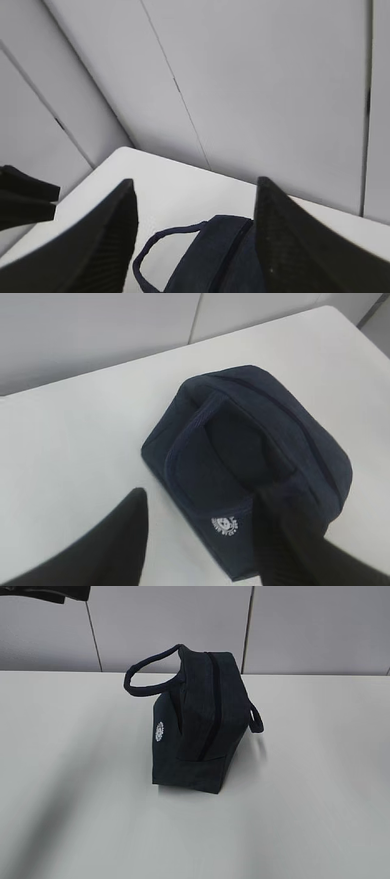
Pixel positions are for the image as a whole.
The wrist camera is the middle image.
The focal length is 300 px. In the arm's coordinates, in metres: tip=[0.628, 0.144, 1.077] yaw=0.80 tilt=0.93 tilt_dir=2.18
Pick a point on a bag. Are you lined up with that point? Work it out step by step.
Bag: pixel (249, 470)
Where the gripper would land, going straight down: (132, 577)
Error right in the image ≈ 0.093 m
Error up in the image ≈ 0.088 m
Image right, in the arm's axes = (cos(yaw), sin(yaw)) = (cos(0.80), sin(0.80)) = (0.697, 0.717)
Image up, in the arm's axes = (-sin(yaw), cos(yaw)) = (-0.717, 0.697)
Move = error right * image right + error up * image up = 0.093 * (0.697, 0.717) + 0.088 * (-0.717, 0.697) = (0.002, 0.128) m
Goal = tip + move = (0.628, 0.144) + (0.002, 0.128) = (0.630, 0.272) m
Distance to move = sqrt(0.002^2 + 0.128^2) = 0.128 m
Lined up (within 0.02 m)? 0.128 >= 0.02, so no
